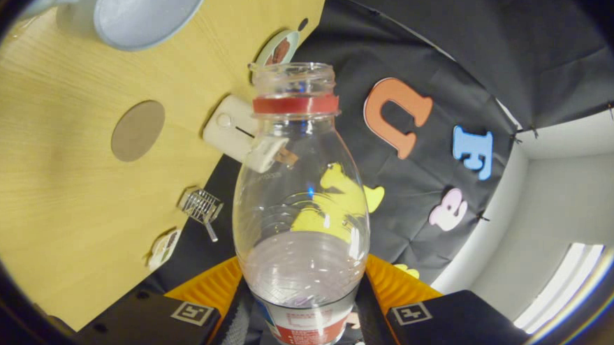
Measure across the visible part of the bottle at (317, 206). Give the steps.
Real size: about 5.6 cm
Edge pixels: (234, 206), (367, 206)
Size in the image = 367 - 234 = 133 px
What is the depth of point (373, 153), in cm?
91.1
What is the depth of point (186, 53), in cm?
26.1
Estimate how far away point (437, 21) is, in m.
0.685
